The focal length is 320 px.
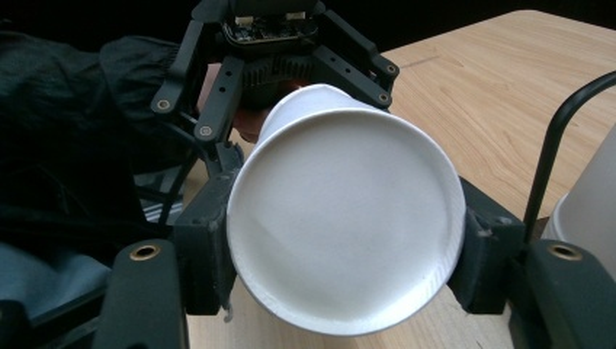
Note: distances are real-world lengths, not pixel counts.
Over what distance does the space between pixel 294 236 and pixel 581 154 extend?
1.044ft

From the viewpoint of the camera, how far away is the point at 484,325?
0.642 ft

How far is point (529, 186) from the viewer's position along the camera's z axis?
0.869 ft

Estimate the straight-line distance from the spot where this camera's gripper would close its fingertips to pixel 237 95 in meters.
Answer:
0.082

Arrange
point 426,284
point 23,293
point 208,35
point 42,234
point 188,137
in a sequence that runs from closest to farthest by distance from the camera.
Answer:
point 426,284 < point 188,137 < point 208,35 < point 23,293 < point 42,234

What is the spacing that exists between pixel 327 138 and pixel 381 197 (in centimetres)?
1.9

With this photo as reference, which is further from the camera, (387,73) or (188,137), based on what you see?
(387,73)

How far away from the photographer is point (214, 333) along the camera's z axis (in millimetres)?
233

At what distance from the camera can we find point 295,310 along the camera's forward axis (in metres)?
0.078

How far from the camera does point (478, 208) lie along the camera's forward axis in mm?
77

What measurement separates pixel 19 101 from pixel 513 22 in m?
0.663

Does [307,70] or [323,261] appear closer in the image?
[323,261]

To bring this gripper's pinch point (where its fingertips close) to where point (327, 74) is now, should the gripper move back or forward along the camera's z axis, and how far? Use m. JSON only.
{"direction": "forward", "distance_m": 0.064}

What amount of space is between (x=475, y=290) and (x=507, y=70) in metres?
0.429

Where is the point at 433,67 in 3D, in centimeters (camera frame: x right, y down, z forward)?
(18.4, -15.5, 45.7)

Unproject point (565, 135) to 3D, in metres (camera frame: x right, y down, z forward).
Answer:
(0.246, -0.036, 0.298)

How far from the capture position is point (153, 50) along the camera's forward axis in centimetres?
28.3

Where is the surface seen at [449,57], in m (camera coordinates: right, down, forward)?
(0.213, -0.175, 0.470)

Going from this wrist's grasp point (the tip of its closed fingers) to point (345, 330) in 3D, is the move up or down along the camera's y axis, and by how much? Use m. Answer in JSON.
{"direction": "down", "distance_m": 0.031}

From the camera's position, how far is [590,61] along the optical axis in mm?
378

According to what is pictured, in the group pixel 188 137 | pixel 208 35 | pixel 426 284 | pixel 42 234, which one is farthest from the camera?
pixel 42 234

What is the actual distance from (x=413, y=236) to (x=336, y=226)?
0.019 metres

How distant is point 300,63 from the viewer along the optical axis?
17.8cm

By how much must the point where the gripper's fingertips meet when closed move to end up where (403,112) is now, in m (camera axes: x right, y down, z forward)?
(0.109, -0.082, 0.276)

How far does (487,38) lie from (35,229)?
0.616 m

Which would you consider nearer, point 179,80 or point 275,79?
point 179,80

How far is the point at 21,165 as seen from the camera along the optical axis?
32.1 centimetres
